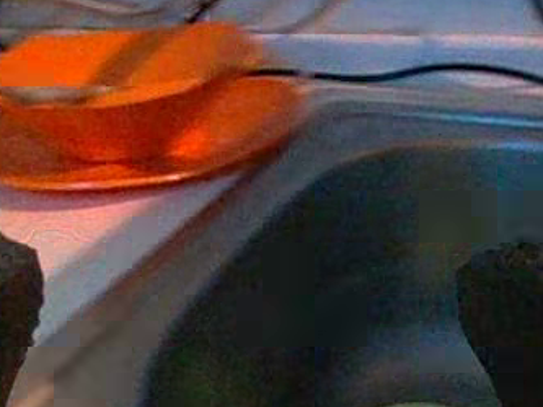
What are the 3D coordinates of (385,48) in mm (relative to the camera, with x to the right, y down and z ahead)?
(86, -119, 509)

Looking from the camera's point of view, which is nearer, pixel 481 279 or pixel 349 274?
pixel 481 279

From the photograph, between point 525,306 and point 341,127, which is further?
point 341,127

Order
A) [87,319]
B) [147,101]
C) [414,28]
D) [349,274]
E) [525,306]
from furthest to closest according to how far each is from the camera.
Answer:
[414,28]
[349,274]
[147,101]
[87,319]
[525,306]

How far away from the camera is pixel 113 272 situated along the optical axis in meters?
0.29

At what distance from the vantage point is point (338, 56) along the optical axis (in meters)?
0.52

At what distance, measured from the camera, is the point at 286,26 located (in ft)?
1.77

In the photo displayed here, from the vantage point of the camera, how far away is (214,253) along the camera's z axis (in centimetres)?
30.7

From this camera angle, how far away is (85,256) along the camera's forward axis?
306 mm

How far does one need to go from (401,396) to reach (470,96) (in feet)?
0.69

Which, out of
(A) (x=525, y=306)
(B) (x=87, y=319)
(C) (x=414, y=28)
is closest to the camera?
(A) (x=525, y=306)

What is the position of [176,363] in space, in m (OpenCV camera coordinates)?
(-0.038, 0.064, 0.257)

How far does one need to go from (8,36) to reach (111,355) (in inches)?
20.38

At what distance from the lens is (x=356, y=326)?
423 millimetres

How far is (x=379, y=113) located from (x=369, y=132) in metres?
0.03

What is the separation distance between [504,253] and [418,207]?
0.33 meters

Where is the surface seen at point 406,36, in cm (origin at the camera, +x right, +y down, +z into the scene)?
(10.1, -12.7, 50.6)

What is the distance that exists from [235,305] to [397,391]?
0.542ft

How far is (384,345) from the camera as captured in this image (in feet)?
1.42

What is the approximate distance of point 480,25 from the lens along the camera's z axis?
484 millimetres

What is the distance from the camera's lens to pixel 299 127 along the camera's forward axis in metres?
0.44

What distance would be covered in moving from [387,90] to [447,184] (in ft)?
0.36

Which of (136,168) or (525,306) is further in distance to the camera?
(136,168)
